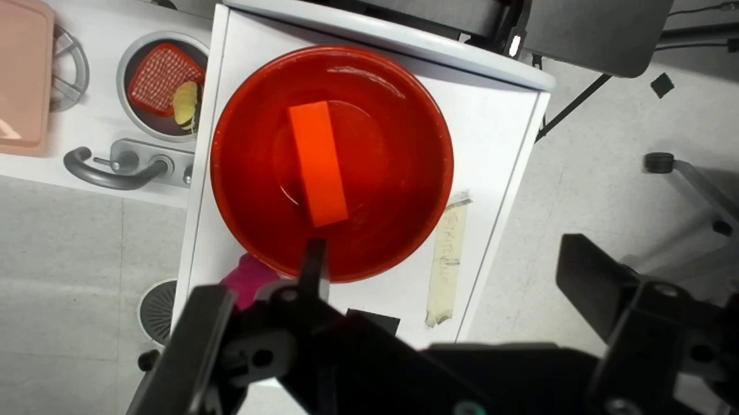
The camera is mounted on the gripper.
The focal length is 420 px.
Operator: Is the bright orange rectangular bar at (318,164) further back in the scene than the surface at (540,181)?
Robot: no
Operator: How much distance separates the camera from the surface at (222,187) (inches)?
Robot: 10.8 in
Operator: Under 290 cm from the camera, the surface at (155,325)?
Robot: yes
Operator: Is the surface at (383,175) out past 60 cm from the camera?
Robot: no
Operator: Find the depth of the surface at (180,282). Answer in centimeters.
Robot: 34.3 cm
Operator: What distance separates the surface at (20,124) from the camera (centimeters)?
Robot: 61.5 cm
